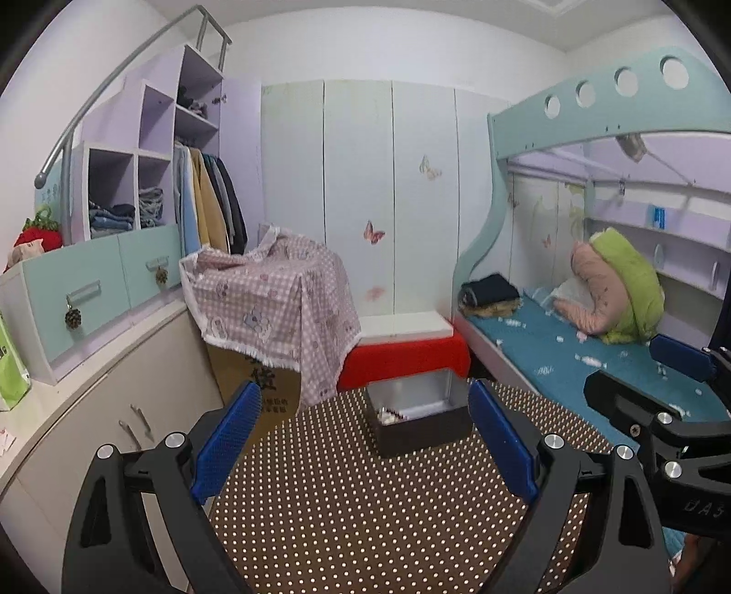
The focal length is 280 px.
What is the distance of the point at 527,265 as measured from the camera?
1.73 m

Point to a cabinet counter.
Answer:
(92, 379)

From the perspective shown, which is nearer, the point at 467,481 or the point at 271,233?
the point at 467,481

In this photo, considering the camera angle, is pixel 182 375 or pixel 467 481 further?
pixel 182 375

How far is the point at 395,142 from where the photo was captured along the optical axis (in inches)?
57.07

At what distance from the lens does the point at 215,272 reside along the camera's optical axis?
0.95 metres

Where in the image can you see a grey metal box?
(418, 418)

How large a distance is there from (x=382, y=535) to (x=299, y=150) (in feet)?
5.56

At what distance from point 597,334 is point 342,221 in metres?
1.58

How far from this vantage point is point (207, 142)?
1.24 metres

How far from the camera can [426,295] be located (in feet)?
5.79

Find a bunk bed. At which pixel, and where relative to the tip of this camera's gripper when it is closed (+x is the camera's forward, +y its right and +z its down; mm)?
(570, 347), offset (979, 996, 163)

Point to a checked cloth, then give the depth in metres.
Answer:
(273,292), 0.884 metres

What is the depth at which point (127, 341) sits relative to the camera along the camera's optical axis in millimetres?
576

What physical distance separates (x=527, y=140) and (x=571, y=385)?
1.18 meters

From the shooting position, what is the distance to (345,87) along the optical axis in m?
1.31

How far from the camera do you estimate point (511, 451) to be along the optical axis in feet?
0.24

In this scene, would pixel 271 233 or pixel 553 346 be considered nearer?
pixel 553 346

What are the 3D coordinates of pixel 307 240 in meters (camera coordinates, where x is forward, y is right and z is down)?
(1.425, -0.304, -0.344)

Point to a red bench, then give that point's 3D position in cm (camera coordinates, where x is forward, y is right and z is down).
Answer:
[406, 357], at (146.5, 21.0, 26.5)

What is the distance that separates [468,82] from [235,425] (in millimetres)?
2058

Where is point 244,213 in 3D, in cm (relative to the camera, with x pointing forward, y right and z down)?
(142.5, -68.1, -51.9)

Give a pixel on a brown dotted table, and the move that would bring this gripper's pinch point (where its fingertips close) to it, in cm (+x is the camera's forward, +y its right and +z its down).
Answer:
[365,511], offset (13.8, -0.1, 20.5)
